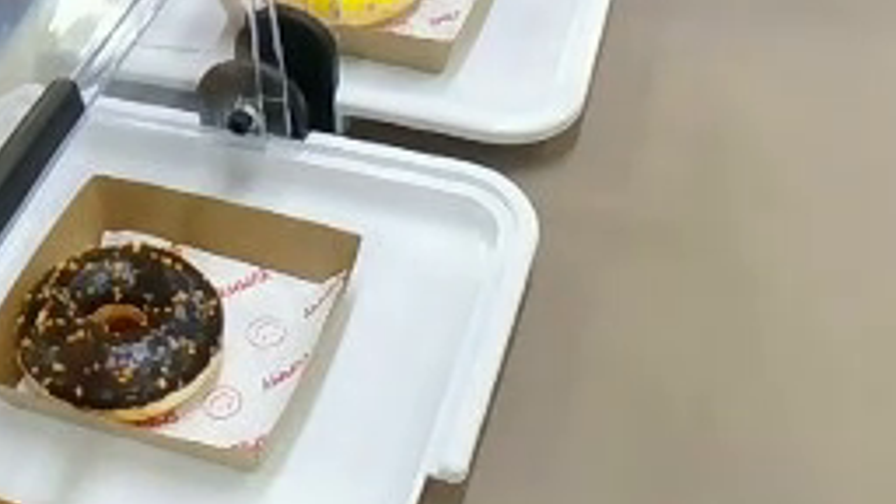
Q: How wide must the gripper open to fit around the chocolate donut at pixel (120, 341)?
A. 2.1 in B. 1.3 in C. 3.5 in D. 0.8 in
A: C
